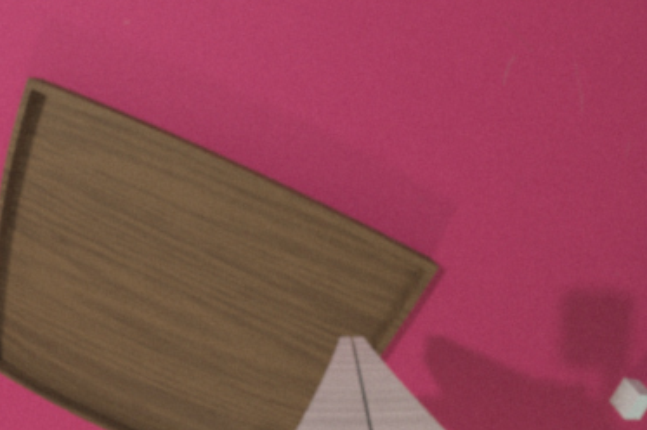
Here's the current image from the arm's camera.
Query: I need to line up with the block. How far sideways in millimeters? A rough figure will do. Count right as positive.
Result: +232
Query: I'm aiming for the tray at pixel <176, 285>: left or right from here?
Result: left
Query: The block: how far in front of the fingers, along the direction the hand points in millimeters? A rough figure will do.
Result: 59
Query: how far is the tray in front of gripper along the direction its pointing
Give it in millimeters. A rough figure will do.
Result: 68
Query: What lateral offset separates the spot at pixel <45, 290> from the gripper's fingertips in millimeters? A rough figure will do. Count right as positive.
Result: -170
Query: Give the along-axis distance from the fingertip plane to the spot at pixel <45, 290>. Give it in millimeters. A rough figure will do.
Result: 66
